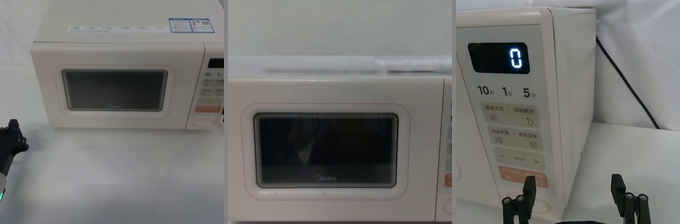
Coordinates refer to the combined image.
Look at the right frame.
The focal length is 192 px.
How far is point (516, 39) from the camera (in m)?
0.14
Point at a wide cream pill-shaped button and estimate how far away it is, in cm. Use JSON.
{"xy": [539, 206], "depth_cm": 23.6}
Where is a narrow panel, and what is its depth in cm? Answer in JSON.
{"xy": [509, 102], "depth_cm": 17.2}
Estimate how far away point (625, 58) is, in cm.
39.2
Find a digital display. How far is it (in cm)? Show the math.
Pixel: (499, 59)
Opposite edges: (498, 42), (498, 73)
Apparent span = 73 - 42 = 31 px
Physical span ≈ 2.4 cm
Depth = focal length * physical span / apparent span = 192 * 2.4 / 31 = 14.9 cm
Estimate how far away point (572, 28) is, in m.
0.20
